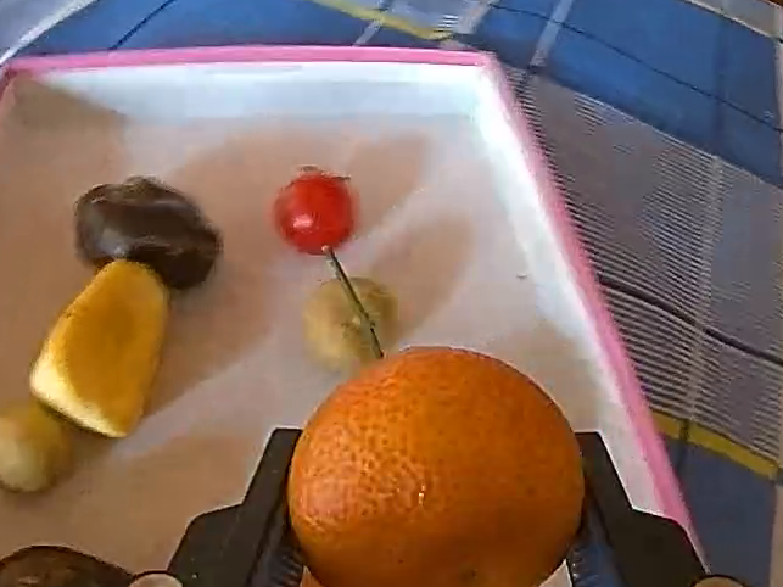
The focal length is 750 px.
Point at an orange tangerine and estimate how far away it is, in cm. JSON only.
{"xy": [435, 487], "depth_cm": 8.8}
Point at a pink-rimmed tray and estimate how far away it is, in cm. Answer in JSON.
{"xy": [547, 203], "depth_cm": 23.3}
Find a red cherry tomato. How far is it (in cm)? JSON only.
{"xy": [314, 211], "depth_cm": 22.5}
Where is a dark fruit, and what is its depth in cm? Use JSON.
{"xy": [144, 229], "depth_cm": 19.4}
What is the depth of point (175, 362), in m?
0.20
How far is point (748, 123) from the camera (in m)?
0.35
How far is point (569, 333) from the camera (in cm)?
21.9
